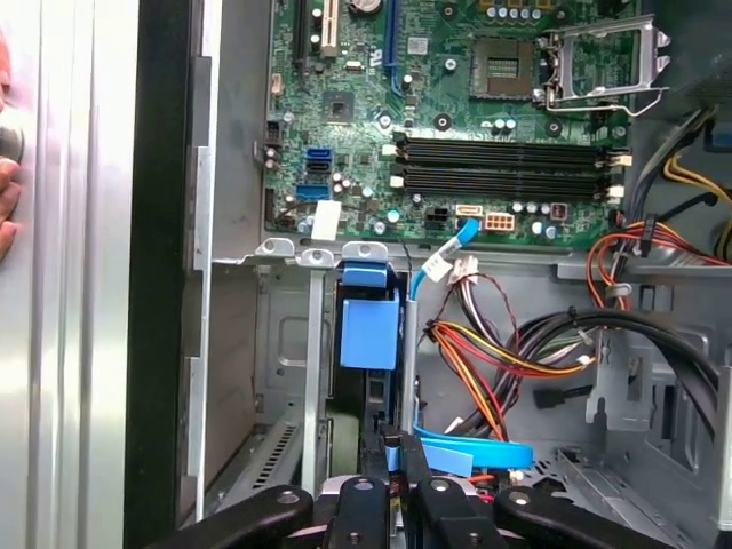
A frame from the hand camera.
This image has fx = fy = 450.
Okay, point (x=54, y=284) versus the disk at (x=368, y=321): which one's closer to the camera? Answer in a sentence.
Answer: It looks like the disk at (x=368, y=321) is nearer.
For my depth test, please say which of point (x=94, y=272) and point (x=705, y=358) is the farther object. Answer in a sentence.
Answer: Point (x=94, y=272) is further away.
Can you tell if point (x=267, y=277) is more than 700 millimetres away from the camera?
Answer: no
Give the 3D distance separating point (x=140, y=468) and the disk at (x=368, y=321). A rough figure will do. Tell me briefly.
Answer: Just about 97 millimetres.
From point (x=94, y=272), how far is point (x=267, y=277)? A rough figure will do. Tell me briefly.
Answer: 132 millimetres
What depth does the camera see point (x=29, y=532) at? A rough figure will do. Answer in a sentence.
Answer: I'd estimate 341 millimetres.
Does point (x=140, y=468) lie farther from the camera than point (x=493, y=42)?
Answer: no
Please compute the straight-line distance between point (x=29, y=532) and point (x=54, y=284). A rough figure will do. Answer in a sentence.
Answer: It's about 190 millimetres.
